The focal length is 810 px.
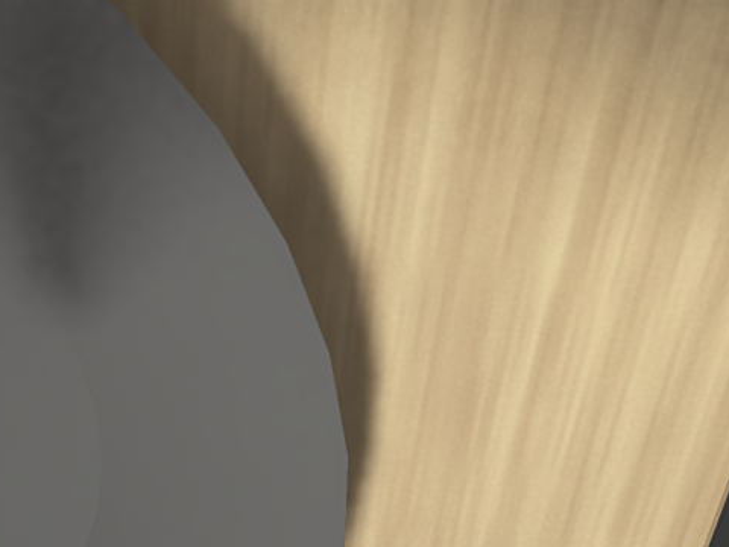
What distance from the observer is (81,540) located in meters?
0.153

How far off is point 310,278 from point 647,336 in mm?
56

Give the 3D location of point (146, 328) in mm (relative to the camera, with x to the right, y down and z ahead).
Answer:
(-34, 9, 127)

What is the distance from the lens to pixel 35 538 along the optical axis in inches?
6.04

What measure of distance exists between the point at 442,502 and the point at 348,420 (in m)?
0.024

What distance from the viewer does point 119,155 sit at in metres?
0.112

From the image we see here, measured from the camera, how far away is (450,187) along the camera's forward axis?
125mm

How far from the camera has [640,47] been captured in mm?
115

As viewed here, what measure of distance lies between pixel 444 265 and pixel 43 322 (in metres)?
0.066

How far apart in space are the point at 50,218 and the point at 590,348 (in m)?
0.087

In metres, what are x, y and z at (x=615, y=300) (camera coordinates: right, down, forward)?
(0.041, 0.004, 0.130)

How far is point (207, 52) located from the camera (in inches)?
4.71

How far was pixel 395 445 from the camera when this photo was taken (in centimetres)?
14.5

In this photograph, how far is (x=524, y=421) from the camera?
0.141m

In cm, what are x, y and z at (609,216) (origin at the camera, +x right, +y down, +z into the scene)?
(3.8, -0.9, 12.5)

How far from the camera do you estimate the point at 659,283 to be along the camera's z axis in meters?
0.129
